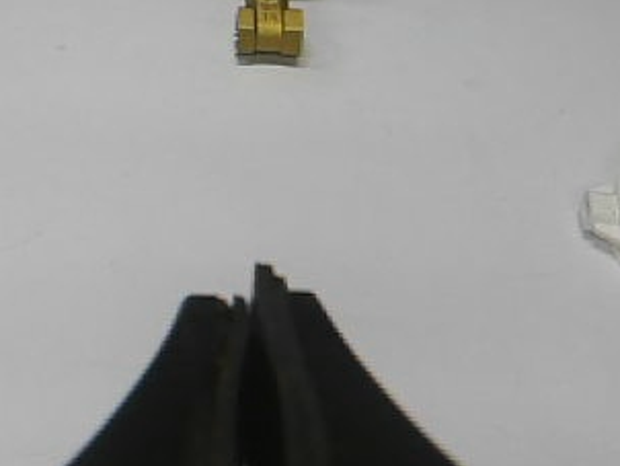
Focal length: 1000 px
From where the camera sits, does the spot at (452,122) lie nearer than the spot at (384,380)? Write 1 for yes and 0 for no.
0
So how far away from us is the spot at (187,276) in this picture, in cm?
Around 41.4 cm
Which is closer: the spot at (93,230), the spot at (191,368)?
The spot at (191,368)
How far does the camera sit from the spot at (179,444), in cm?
Around 8.8 cm
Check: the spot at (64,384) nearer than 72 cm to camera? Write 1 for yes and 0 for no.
1
